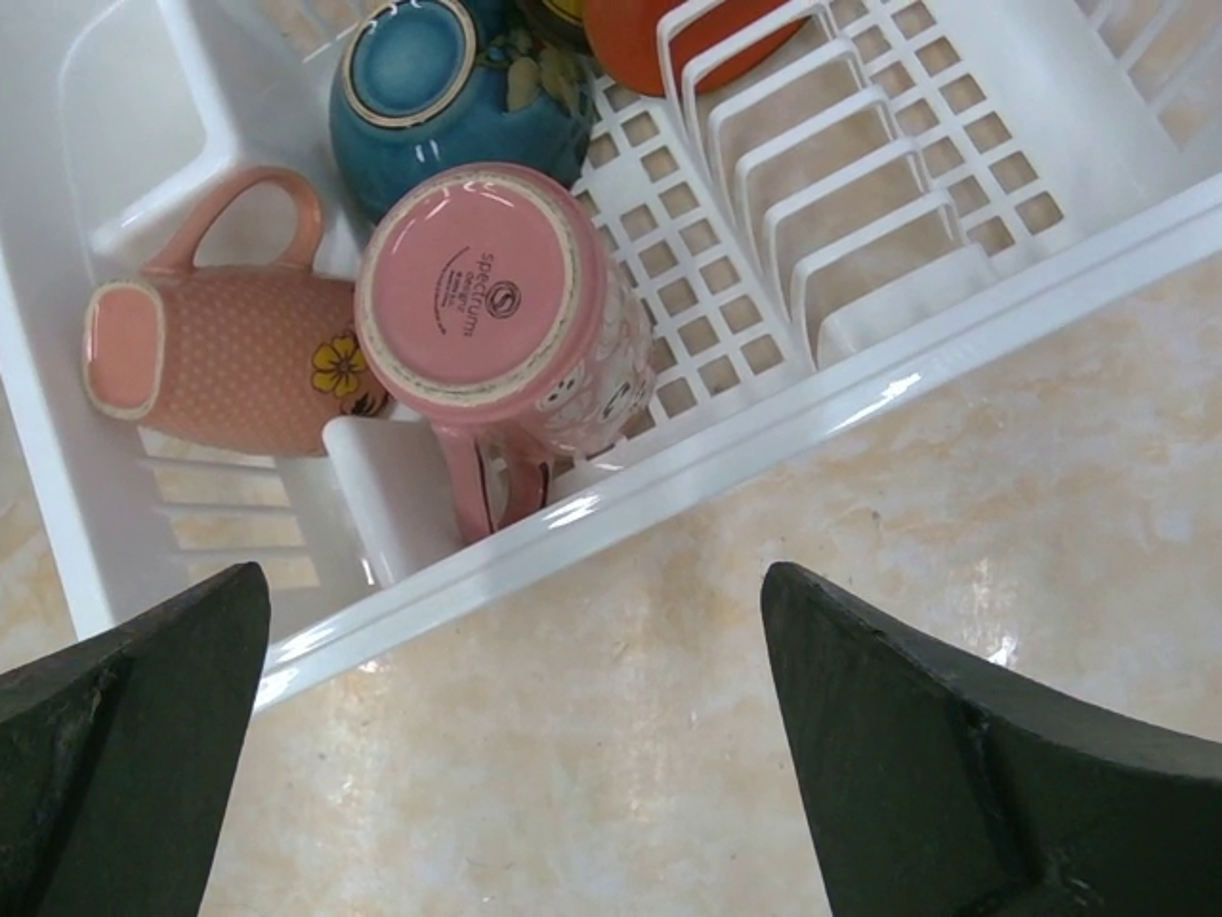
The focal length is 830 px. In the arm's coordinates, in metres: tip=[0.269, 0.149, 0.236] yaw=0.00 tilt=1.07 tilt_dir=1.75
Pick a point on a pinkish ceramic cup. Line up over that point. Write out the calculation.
Pinkish ceramic cup: pixel (505, 339)
Going straight down, the gripper lands at: (676, 597)
Error right in the picture: about -0.035 m
Error up in the picture: about 0.077 m
Picture right, in the arm's axes = (cos(yaw), sin(yaw)) = (cos(0.00), sin(0.00)) = (1.000, 0.000)
Picture up, in the arm's axes = (-sin(yaw), cos(yaw)) = (0.000, 1.000)
Move = error right * picture right + error up * picture up = -0.035 * (1.000, 0.000) + 0.077 * (0.000, 1.000) = (-0.035, 0.077) m
Goal = tip + move = (0.269, 0.149) + (-0.035, 0.077) = (0.234, 0.226) m
Length of the move = sqrt((-0.035)^2 + 0.077^2) = 0.085 m
Lined up before the move (within 0.02 m)? 0.085 >= 0.02, so no
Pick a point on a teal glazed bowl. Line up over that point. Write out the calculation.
Teal glazed bowl: pixel (461, 94)
Going straight down, the gripper lands at: (676, 597)
Error right in the picture: about -0.069 m
Error up in the picture: about 0.195 m
Picture right, in the arm's axes = (cos(yaw), sin(yaw)) = (cos(0.00), sin(0.00)) = (1.000, 0.000)
Picture up, in the arm's axes = (-sin(yaw), cos(yaw)) = (0.000, 1.000)
Move = error right * picture right + error up * picture up = -0.069 * (1.000, 0.000) + 0.195 * (0.000, 1.000) = (-0.069, 0.195) m
Goal = tip + move = (0.269, 0.149) + (-0.069, 0.195) = (0.200, 0.344) m
Length of the move = sqrt((-0.069)^2 + 0.195^2) = 0.207 m
Lined up before the move (within 0.02 m)? 0.207 >= 0.02, so no
